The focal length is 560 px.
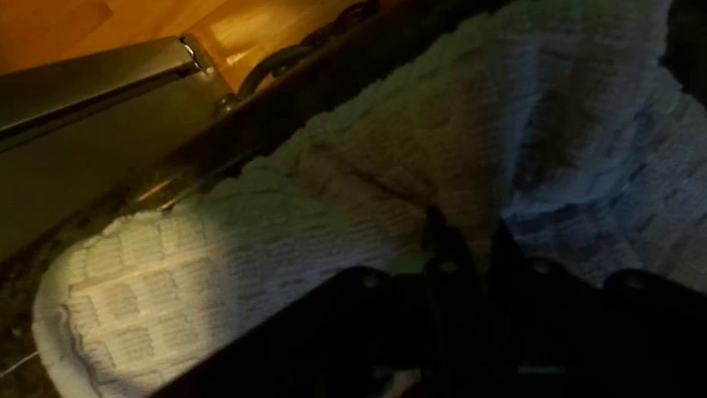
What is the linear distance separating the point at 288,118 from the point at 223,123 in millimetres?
30

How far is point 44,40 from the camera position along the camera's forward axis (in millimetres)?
1168

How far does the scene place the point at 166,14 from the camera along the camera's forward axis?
3.661 feet

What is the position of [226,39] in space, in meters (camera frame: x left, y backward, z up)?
(0.256, -1.119, 0.322)

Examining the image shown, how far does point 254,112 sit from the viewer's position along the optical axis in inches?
8.57

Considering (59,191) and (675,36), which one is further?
(59,191)

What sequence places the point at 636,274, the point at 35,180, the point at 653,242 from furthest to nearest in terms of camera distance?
the point at 35,180 > the point at 653,242 > the point at 636,274

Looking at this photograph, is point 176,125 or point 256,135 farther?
point 176,125

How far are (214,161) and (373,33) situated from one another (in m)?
0.080

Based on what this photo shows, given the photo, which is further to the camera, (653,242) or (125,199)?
(125,199)

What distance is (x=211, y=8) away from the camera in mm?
1101

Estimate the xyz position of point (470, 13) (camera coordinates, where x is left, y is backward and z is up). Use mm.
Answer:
(-41, -192, 65)

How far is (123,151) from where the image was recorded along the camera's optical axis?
72.2 cm

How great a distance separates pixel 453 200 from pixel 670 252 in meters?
0.065

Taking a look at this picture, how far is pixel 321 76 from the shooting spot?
0.688 ft

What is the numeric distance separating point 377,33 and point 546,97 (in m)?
0.078

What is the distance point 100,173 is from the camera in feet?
2.172

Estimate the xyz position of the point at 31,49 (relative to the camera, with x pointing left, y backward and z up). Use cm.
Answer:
(68.1, -118.0, 31.7)

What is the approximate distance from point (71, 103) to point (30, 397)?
0.501 m

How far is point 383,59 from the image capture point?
0.204 m

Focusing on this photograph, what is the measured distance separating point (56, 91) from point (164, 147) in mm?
168

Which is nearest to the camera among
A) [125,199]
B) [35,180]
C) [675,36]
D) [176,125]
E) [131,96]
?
[675,36]

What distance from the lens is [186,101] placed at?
940mm
